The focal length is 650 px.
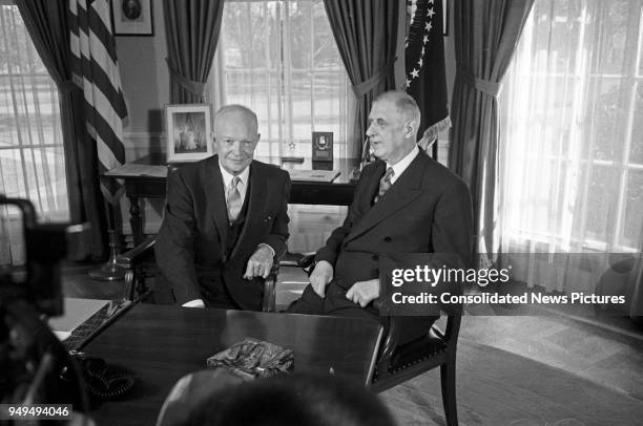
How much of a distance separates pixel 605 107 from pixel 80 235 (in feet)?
13.6

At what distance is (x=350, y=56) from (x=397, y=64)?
36 centimetres

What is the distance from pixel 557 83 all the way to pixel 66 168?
3.54 meters

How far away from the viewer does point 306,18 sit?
186 inches

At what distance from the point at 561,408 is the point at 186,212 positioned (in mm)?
1836

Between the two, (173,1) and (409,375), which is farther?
(173,1)

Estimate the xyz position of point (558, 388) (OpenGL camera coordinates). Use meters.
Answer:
(1.10, -0.81, -2.99)

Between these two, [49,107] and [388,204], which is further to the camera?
[49,107]

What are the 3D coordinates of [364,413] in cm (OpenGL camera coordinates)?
(1, -7, -22)

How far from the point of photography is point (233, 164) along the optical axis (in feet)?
9.18

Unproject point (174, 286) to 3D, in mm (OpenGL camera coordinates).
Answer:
(-593, -300, -2615)

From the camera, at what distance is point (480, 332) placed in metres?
3.80

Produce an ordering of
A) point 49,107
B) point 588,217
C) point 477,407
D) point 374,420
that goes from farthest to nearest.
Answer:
1. point 49,107
2. point 588,217
3. point 477,407
4. point 374,420

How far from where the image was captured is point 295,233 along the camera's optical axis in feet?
16.9

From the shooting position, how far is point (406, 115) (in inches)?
108

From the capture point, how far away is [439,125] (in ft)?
13.8

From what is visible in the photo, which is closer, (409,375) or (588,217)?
(409,375)

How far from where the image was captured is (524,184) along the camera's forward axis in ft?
14.4

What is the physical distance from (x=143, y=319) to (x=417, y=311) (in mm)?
1002

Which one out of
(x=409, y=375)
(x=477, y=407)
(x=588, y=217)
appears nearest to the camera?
(x=409, y=375)

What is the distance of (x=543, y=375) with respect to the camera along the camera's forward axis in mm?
3125

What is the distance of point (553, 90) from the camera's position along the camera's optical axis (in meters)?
4.11

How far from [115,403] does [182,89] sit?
3608 mm
